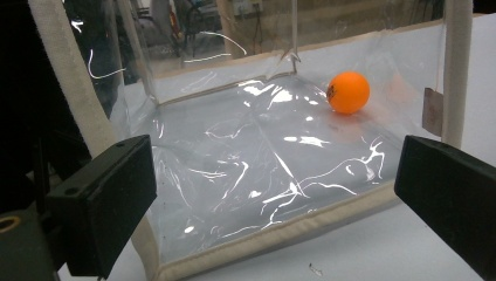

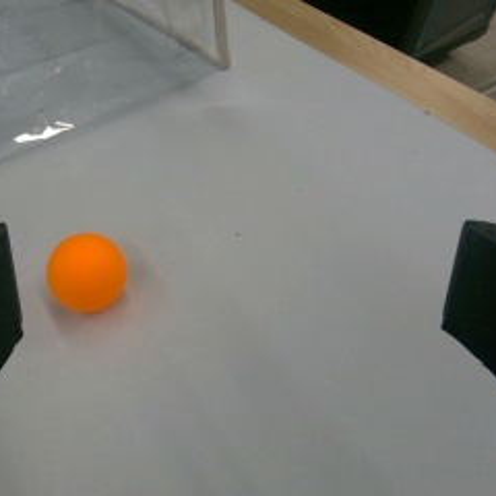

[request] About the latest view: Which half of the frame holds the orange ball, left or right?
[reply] Left
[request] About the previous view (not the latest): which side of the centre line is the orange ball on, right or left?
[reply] Right
